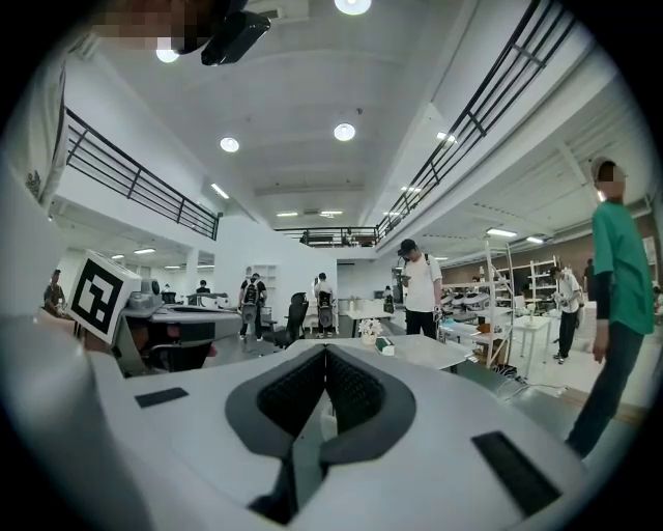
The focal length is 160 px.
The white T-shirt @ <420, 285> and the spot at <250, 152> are 6.24 metres apart.
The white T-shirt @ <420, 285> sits 1.71 metres from the camera.
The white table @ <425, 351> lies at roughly 0.88 metres from the camera.
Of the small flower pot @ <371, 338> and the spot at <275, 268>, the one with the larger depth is the spot at <275, 268>.
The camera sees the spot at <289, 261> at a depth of 4.31 metres.
